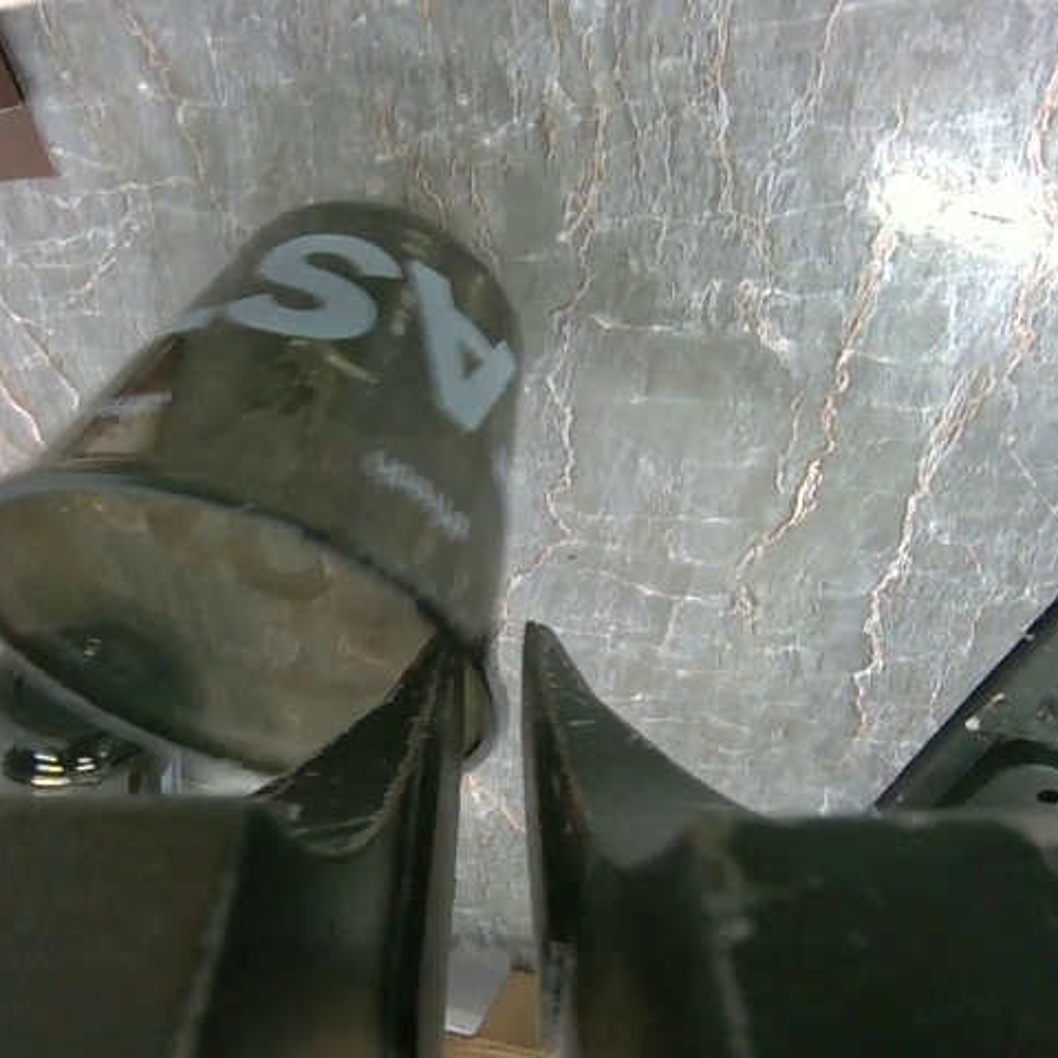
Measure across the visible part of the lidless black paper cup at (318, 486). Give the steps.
Physical size ≈ 7.1 cm
Opposite edges: (32, 468), (504, 499)
Apparent size = sqrt((504 - 32)^2 + (499 - 468)^2) = 473 px
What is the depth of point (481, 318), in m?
0.16
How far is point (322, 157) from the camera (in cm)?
18.3
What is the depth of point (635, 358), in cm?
19.2
